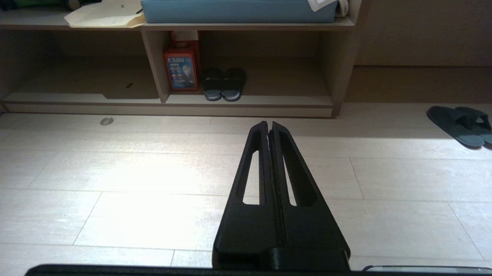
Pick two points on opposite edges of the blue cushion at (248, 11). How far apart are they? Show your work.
Real size ≈ 69.0 cm
Edge pixels: (144, 11), (334, 11)
Size in pixels = 334 − 144 = 190 px
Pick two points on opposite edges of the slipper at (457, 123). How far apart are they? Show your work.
Real size ≈ 11.3 cm
Edge pixels: (450, 134), (466, 113)
Size in pixels = √((466 − 450)² + (134 − 113)²) = 26 px
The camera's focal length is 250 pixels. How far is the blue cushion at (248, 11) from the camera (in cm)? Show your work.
Distance from the camera = focal length × real size ÷ size in pixels = 250 × 69.0 ÷ 190 = 90.8 cm
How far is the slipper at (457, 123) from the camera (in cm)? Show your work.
Distance from the camera = focal length × real size ÷ size in pixels = 250 × 11.3 ÷ 26 = 108.7 cm
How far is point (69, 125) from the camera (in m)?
1.165
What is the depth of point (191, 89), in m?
1.220
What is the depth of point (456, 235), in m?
0.757
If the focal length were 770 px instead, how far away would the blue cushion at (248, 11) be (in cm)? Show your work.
Distance from the camera = focal length × real size ÷ size in pixels = 770 × 69.0 ÷ 190 = 279.6 cm
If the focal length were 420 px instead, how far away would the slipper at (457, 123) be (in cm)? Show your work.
Distance from the camera = focal length × real size ÷ size in pixels = 420 × 11.3 ÷ 26 = 182.5 cm
